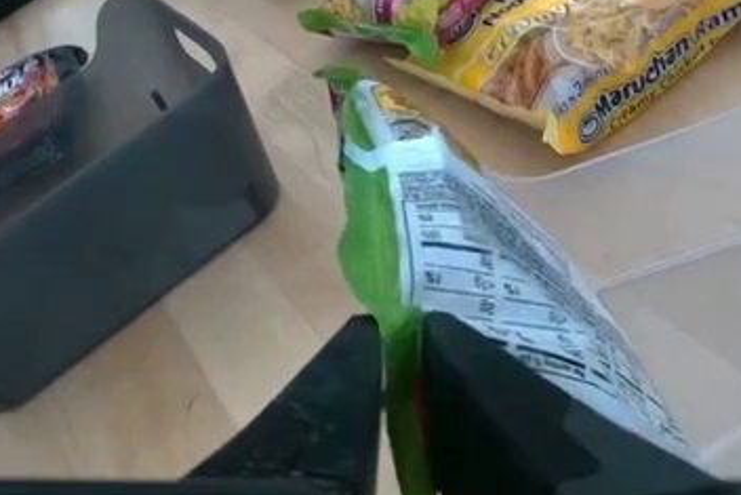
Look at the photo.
Q: What offset, measured in the gripper's frame, separates the fingertips from the packet at pixel (x=508, y=293)?
A: 1.8 cm right, 0.6 cm up and 0.4 cm forward
